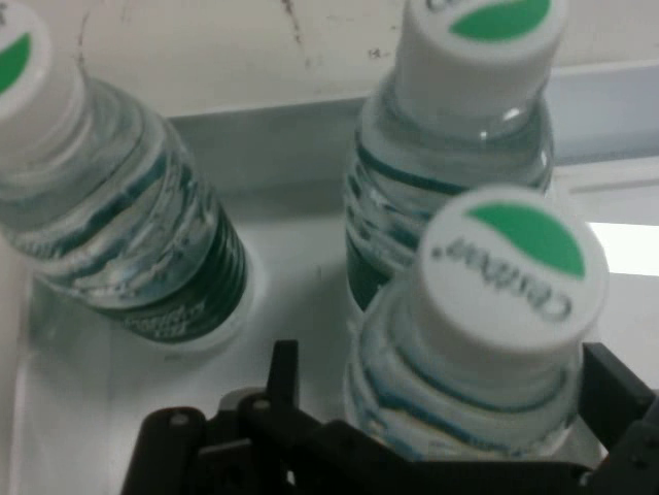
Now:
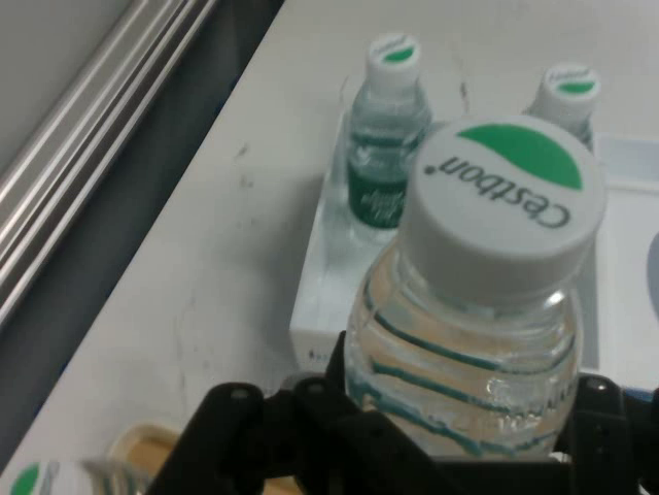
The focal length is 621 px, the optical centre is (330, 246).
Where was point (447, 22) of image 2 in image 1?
out of view
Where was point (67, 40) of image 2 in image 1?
out of view
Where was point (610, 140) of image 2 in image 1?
[551, 82]
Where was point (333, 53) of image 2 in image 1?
out of view
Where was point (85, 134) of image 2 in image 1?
out of view
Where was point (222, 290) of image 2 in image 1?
out of view
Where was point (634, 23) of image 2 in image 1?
out of view
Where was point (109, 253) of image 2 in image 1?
out of view
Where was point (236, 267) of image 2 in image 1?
out of view
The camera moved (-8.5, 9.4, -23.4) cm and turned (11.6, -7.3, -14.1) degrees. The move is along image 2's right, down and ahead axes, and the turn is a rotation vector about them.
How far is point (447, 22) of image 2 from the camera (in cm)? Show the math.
In image 1: out of view, so can't triangulate
Depth by eye ≈ 67.2 cm
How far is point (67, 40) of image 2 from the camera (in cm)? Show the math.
In image 1: out of view, so can't triangulate
Depth by eye ≈ 68.4 cm
